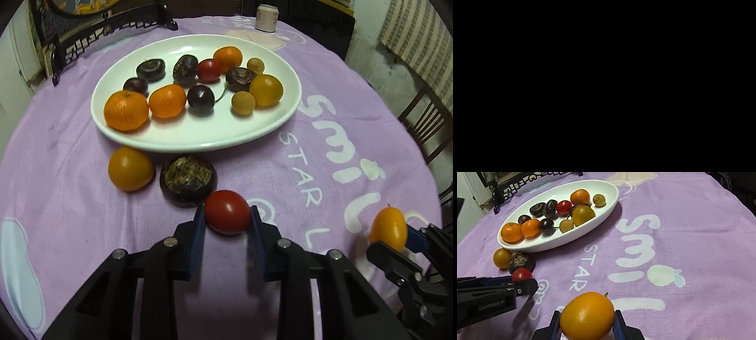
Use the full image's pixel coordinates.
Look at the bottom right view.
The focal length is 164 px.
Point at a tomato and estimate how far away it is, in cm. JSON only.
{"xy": [521, 274], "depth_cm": 19.4}
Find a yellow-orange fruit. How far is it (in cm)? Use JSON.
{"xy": [586, 317], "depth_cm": 9.9}
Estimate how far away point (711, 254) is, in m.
0.159
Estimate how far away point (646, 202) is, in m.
0.277
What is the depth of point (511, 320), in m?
0.183
